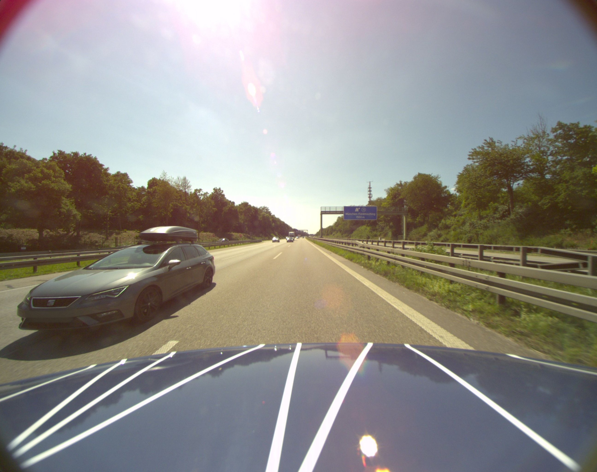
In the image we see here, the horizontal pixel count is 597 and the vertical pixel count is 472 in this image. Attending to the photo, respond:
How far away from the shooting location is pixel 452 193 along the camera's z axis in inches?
2041

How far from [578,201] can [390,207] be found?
3884cm

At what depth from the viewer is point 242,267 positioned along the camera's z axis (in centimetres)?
1166

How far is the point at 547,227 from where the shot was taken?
2424 cm

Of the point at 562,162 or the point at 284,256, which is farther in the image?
the point at 562,162

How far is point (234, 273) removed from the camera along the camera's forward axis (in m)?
9.77

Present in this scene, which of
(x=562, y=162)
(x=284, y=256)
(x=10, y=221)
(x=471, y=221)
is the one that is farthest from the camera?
(x=10, y=221)

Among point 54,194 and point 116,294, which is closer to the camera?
point 116,294

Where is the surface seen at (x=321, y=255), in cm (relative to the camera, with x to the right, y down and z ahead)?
(179, 141, 1702)

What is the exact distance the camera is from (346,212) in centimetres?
5013

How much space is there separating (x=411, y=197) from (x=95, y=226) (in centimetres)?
8017

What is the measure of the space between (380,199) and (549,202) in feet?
168

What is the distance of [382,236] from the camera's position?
71.6 metres

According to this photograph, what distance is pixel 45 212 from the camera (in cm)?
2851

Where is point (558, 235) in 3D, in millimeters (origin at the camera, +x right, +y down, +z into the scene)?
(27676, -299, 22422)

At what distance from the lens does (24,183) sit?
1091 inches

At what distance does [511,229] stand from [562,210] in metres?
4.95

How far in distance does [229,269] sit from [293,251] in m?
12.2

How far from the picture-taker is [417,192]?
161 feet

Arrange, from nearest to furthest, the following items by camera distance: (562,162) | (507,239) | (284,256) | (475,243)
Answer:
(284,256)
(562,162)
(507,239)
(475,243)

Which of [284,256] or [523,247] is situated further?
[523,247]

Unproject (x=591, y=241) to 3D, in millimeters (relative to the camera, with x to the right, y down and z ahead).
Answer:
(27561, 306, 19828)

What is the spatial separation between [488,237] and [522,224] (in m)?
3.76
